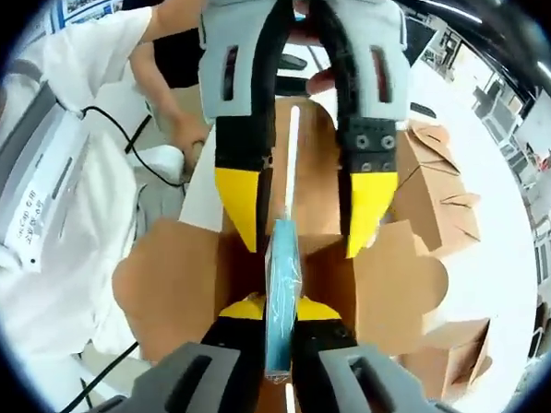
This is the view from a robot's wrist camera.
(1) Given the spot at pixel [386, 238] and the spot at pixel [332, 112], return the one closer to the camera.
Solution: spot at pixel [386, 238]
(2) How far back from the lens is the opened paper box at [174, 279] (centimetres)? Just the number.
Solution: 10.1
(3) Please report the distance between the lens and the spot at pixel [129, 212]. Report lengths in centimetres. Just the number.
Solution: 28.6
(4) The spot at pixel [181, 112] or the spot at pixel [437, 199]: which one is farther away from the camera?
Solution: spot at pixel [181, 112]
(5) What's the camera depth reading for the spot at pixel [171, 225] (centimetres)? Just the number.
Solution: 11.2
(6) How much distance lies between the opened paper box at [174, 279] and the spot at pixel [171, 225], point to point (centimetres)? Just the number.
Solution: 3.5
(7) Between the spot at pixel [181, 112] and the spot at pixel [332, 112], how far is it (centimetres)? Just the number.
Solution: 41.5
